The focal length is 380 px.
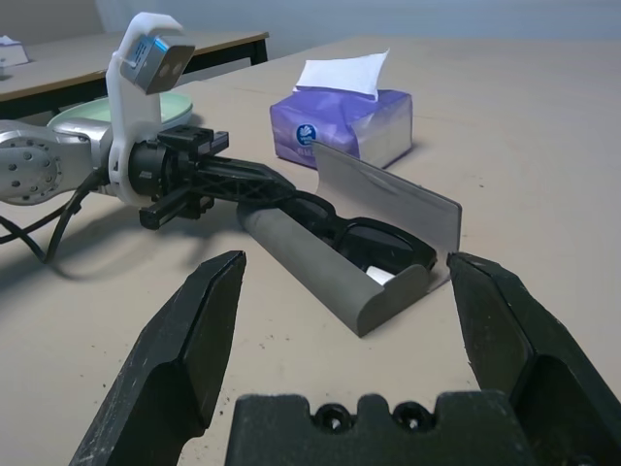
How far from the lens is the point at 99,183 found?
28.6 centimetres

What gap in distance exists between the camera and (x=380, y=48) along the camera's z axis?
98.5 centimetres

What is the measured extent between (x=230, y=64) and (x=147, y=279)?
56.23 inches

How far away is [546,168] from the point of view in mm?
360

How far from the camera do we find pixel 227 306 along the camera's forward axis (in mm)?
108

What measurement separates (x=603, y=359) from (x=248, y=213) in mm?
232

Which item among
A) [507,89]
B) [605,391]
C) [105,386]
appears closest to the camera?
[605,391]

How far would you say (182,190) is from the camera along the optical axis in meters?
0.279

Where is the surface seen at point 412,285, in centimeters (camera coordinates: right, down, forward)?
(6.2, 3.3, 22.5)

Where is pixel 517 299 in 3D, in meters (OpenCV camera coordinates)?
(0.050, 0.016, 0.090)

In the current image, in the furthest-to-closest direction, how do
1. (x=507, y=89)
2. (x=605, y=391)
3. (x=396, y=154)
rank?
1. (x=507, y=89)
2. (x=396, y=154)
3. (x=605, y=391)

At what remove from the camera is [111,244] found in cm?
30.7

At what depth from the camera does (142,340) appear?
8.2 centimetres

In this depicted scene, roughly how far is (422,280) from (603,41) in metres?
0.925

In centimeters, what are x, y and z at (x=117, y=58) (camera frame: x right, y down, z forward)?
(-12.7, -11.4, 25.3)

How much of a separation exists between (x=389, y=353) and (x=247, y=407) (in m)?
0.151

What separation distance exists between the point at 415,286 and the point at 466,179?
6.77 inches

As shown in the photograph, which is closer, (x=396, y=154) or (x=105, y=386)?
(x=105, y=386)

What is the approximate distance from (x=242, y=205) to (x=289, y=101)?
15.7cm

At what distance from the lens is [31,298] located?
258 mm

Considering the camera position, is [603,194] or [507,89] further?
[507,89]

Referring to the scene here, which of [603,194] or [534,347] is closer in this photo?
[534,347]

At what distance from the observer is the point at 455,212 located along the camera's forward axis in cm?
22.6
